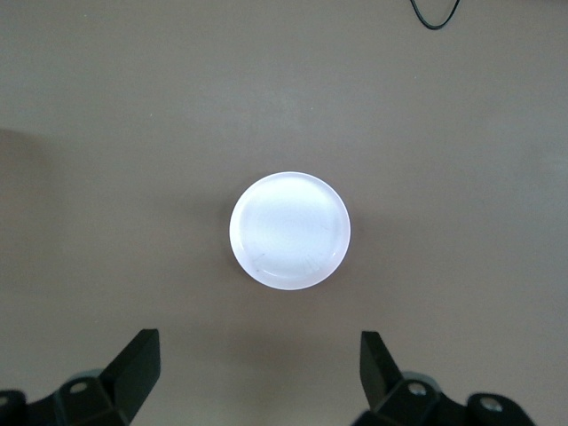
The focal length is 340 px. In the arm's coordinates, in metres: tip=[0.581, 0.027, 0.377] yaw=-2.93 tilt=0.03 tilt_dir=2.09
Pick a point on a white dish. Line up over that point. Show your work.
White dish: pixel (288, 228)
Spot straight below the gripper: (274, 219)
Offset right in the picture ≈ 0.022 m
Offset up in the picture ≈ -0.016 m
Picture right, in the arm's axes = (cos(yaw), sin(yaw)) = (cos(-2.93), sin(-2.93)) = (-0.978, -0.210)
Picture up, in the arm's axes = (-sin(yaw), cos(yaw)) = (0.210, -0.978)
Move = offset right * picture right + offset up * picture up = 0.022 * (-0.978, -0.210) + (-0.016) * (0.210, -0.978) = (-0.025, 0.011) m
Goal = tip + move = (0.581, 0.027) + (-0.025, 0.011) = (0.556, 0.038) m
Distance to move = sqrt((-0.025)^2 + 0.011^2) = 0.027 m
Already lined up (within 0.02 m)? 0.027 >= 0.02, so no
